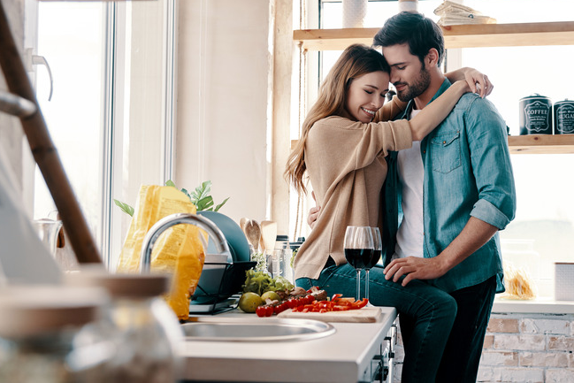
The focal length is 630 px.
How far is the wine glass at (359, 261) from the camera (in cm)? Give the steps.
Edges: (359, 225), (359, 301)
True size across the line of sight ≈ 19.0 cm
Apparent size = 301 − 225 = 76 px
Depth = focal length × true size ÷ apparent size = 630 × 19.0 ÷ 76 = 157.5 cm
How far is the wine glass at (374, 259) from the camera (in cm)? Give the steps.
Edges: (378, 228), (368, 299)
True size across the line of sight ≈ 18.4 cm
Apparent size = √((378 − 368)² + (299 − 228)²) = 72 px
Depth = focal length × true size ÷ apparent size = 630 × 18.4 ÷ 72 = 161.0 cm
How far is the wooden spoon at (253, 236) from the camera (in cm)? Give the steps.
Edges: (252, 219), (254, 249)
True size across the line of sight ≈ 11.1 cm
Apparent size = √((254 − 252)² + (249 − 219)²) = 30 px
Depth = focal length × true size ÷ apparent size = 630 × 11.1 ÷ 30 = 233.1 cm
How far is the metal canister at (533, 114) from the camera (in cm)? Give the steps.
Edges: (535, 94), (535, 134)
True size across the line of sight ≈ 19.8 cm
Apparent size = 134 − 94 = 40 px
Depth = focal length × true size ÷ apparent size = 630 × 19.8 ÷ 40 = 311.9 cm
